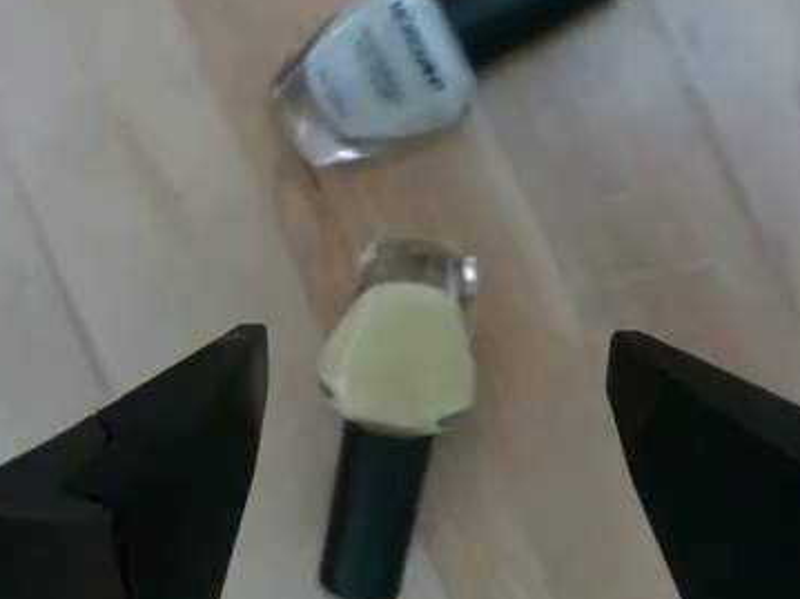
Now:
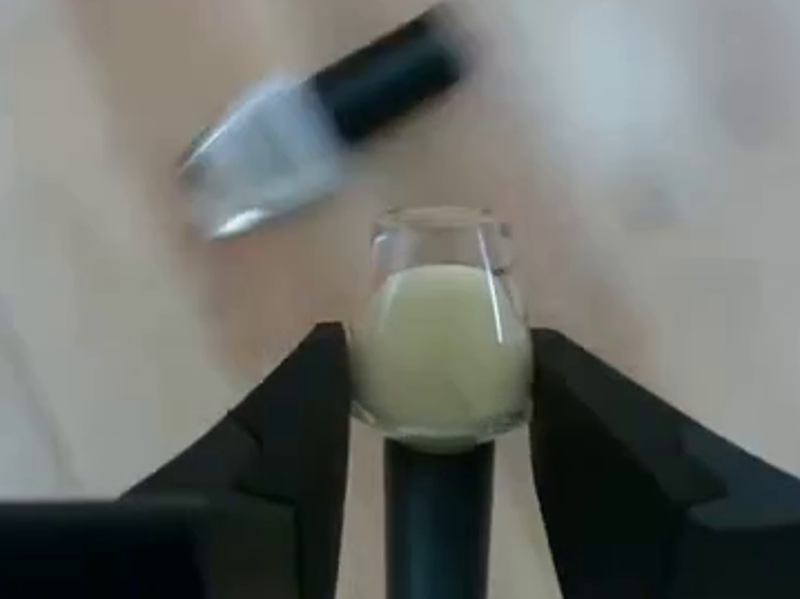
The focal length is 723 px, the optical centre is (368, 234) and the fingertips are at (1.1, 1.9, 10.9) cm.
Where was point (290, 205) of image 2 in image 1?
[405, 137]
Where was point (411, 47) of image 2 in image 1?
out of view
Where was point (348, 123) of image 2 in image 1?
[480, 39]
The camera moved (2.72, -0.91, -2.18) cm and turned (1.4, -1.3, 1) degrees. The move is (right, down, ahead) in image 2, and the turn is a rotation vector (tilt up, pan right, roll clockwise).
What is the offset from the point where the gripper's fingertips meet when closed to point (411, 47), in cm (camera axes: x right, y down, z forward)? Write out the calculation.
In image 1: out of view, so can't triangulate
Depth: about 14.1 cm
Right of the camera = (x - centre x) * depth / focal length = (411 - 368) * 14.1 / 723 = 0.8 cm
Down from the camera = (y - centre y) * depth / focal length = (47 - 234) * 14.1 / 723 = -3.6 cm
From the fingertips = (right, down, depth) - fingertips = (0.8, -3.6, 14.1) - (1.1, 1.9, 10.9) = (-0.3, -5.5, 3.2) cm
Between the fingers? no
